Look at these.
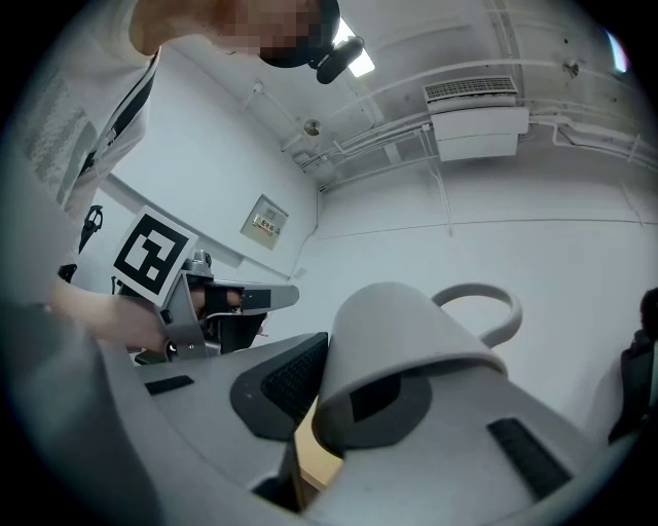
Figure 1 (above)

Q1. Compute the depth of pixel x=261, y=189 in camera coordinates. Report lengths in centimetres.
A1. About 168 cm.

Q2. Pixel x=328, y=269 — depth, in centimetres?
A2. About 181 cm.

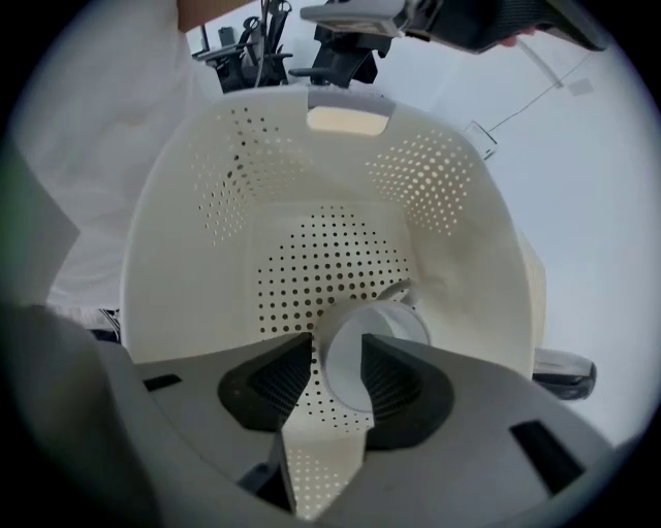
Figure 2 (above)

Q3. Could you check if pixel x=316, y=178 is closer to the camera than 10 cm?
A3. Nope.

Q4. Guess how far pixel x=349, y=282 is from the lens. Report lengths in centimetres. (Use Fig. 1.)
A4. About 158 cm.

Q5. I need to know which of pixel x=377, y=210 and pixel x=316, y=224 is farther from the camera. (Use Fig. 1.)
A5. Pixel x=316, y=224.

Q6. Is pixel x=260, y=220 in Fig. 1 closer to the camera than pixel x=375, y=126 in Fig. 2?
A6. Nope.

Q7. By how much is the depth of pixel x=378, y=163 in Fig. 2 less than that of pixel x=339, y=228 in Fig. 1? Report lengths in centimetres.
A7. 183 cm.

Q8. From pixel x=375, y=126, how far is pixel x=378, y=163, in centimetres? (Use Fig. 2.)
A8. About 5 cm.

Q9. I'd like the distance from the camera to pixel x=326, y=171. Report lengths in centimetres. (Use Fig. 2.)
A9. About 18 cm.

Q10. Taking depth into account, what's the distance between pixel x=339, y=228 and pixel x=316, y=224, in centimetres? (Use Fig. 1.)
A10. About 51 cm.

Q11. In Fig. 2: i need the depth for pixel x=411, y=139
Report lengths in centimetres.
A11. About 13 cm.

